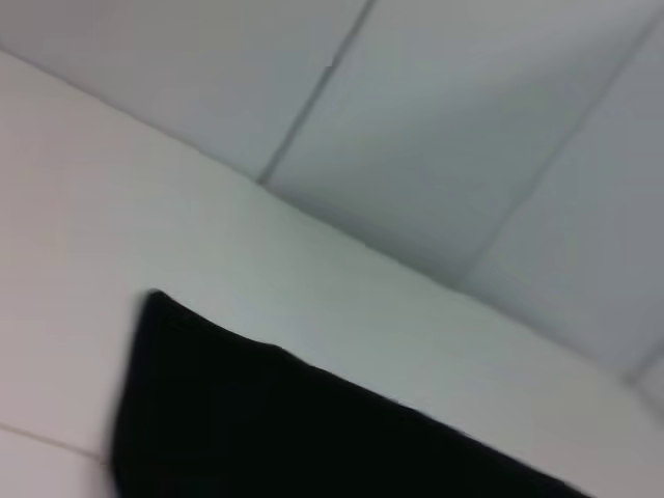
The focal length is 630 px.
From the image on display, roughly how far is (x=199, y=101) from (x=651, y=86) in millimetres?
650

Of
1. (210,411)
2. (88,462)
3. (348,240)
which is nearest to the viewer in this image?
(88,462)

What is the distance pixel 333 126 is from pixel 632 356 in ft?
2.146

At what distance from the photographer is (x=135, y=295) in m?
0.444

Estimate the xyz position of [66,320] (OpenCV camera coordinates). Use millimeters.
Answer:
(-153, 40, 378)

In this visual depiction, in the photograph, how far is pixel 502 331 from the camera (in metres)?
0.934

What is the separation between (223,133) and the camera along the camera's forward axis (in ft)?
2.747

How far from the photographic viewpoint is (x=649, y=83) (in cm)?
93.3

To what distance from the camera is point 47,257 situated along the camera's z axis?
16.68 inches

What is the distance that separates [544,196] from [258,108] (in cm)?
46.0

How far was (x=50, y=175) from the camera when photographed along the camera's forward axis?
53.3 cm

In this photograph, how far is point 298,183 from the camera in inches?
35.06

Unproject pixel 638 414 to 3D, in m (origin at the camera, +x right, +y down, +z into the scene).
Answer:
(0.483, 0.249, 0.983)

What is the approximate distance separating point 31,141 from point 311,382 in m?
0.335

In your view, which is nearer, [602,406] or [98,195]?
[98,195]

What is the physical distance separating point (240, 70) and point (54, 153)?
1.002ft

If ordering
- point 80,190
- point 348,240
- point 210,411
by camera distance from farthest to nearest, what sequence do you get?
point 348,240 → point 80,190 → point 210,411

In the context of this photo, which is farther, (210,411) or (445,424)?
(445,424)

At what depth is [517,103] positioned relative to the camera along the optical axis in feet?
2.989

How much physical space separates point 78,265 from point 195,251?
5.42 inches

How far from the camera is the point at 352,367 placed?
540 millimetres

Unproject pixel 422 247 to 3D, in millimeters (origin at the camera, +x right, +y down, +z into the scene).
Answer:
(152, -9, 979)

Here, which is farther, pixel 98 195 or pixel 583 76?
pixel 583 76
